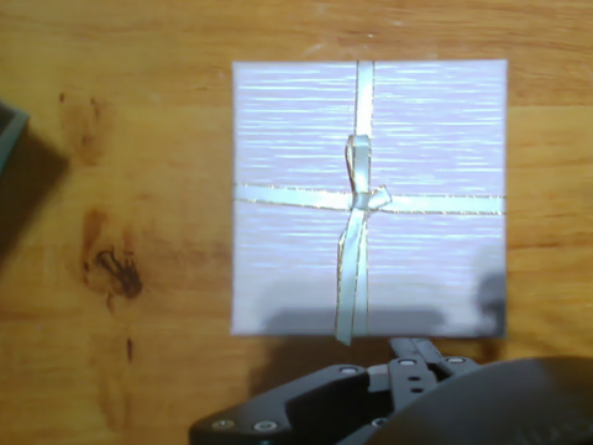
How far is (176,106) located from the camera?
1.125 ft

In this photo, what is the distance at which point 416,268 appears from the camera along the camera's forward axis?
0.992 feet

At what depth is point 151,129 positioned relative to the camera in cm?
34.3

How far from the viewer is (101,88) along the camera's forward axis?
1.132 feet

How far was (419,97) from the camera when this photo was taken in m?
0.303

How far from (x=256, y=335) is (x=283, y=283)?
5.1 cm

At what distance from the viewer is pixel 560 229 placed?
33.1 cm

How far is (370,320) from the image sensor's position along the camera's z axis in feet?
0.994

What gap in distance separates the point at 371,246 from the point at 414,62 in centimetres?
10.3

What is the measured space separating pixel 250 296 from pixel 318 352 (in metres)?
0.062

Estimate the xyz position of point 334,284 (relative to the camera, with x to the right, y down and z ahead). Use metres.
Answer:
(0.021, 0.034, 0.303)

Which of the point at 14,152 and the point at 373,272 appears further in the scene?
the point at 14,152

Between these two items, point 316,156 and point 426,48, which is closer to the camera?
point 316,156

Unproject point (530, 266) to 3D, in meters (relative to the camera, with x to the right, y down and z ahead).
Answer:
(0.140, 0.026, 0.331)

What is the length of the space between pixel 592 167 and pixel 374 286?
0.502ft

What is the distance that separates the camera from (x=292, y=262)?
30.5 centimetres

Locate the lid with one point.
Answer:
(370, 197)
